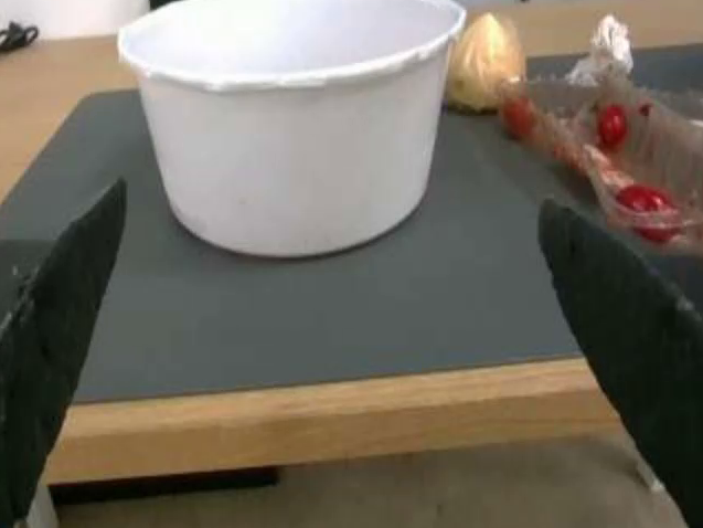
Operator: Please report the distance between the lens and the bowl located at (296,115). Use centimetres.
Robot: 28.9 centimetres
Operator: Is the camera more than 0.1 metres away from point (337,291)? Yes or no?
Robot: yes
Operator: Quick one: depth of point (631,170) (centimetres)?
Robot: 40.5 centimetres
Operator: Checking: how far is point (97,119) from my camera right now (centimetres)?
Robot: 51.7 centimetres
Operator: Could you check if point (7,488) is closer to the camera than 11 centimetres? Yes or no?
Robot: yes
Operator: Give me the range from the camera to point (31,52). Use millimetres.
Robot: 727 millimetres
